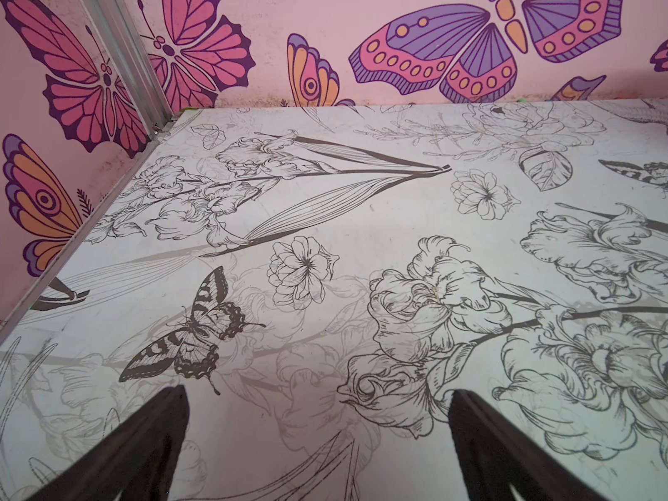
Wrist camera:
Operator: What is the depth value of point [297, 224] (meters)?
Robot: 0.252
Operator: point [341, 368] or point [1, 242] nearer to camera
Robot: point [341, 368]
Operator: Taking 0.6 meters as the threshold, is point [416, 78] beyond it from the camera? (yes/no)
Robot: No.
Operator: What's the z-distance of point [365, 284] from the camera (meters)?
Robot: 0.211
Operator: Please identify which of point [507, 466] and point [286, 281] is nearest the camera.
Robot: point [507, 466]
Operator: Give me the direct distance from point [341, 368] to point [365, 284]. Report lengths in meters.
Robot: 0.060
